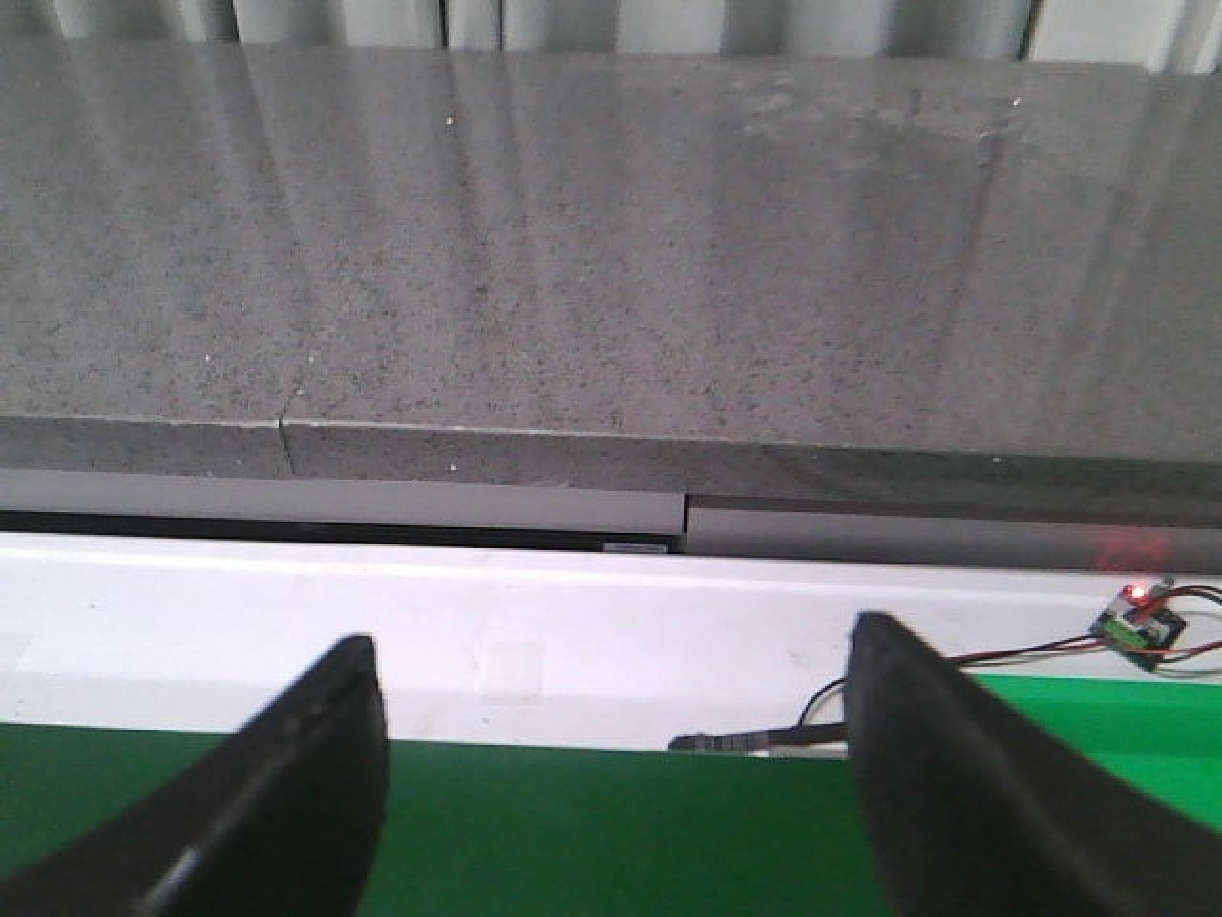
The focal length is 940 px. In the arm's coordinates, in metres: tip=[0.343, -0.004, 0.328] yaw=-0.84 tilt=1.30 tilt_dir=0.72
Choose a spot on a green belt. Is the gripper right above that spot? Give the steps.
Green belt: at (611, 841)
Spot straight below the gripper: below the image
Error right in the image: about 0.005 m
Error up in the image: about 0.123 m
Image right, in the arm's axes = (cos(yaw), sin(yaw)) = (cos(-0.84), sin(-0.84)) = (0.667, -0.745)
Image up, in the arm's axes = (-sin(yaw), cos(yaw)) = (0.745, 0.667)
Move = error right * image right + error up * image up = 0.005 * (0.667, -0.745) + 0.123 * (0.745, 0.667) = (0.095, 0.078) m
Target = tip + move = (0.343, -0.004) + (0.095, 0.078) = (0.438, 0.074) m
Distance to move = sqrt(0.095^2 + 0.078^2) = 0.123 m
Lined up (within 0.02 m)? 0.123 >= 0.02, so no
